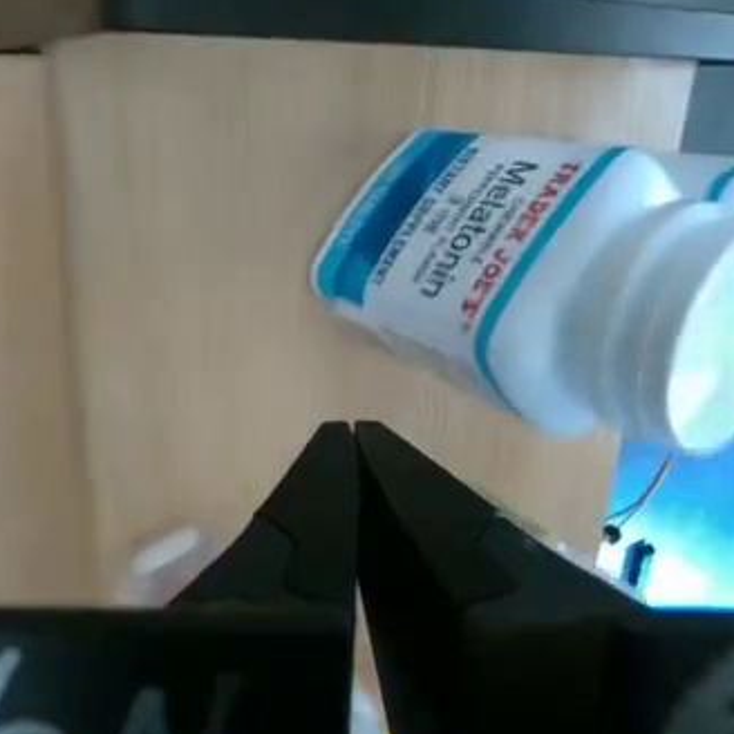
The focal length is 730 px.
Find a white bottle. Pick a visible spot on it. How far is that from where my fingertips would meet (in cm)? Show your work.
Where the fingertips would meet: pixel (342, 466), depth ≈ 10.9 cm
White bottle: pixel (596, 296), depth ≈ 11.4 cm
Ahead = object depth − fingertip depth = 11.4 − 10.9 = 0.5 cm
Right of the fingertips ≈ 4.0 cm
Down from the fingertips ≈ -2.6 cm
Distance = √(ahead² + right² + down²) = √(0.5² + 4.0² + (-2.6)²) = 4.8 cm
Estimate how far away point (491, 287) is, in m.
0.13
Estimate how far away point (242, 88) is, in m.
0.14
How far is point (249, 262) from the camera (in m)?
0.16
